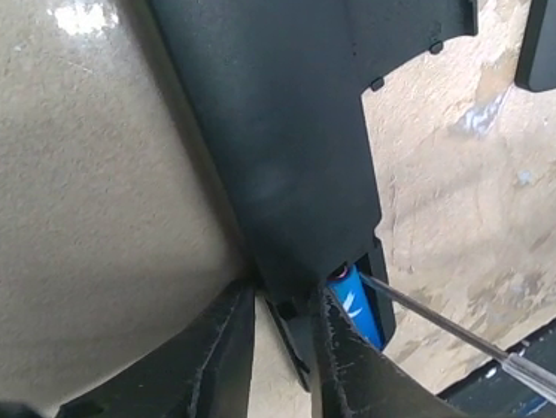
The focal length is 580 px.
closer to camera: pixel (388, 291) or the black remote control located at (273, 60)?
the black remote control located at (273, 60)
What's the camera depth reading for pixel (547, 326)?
29.9 cm
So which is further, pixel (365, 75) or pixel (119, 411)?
pixel (365, 75)
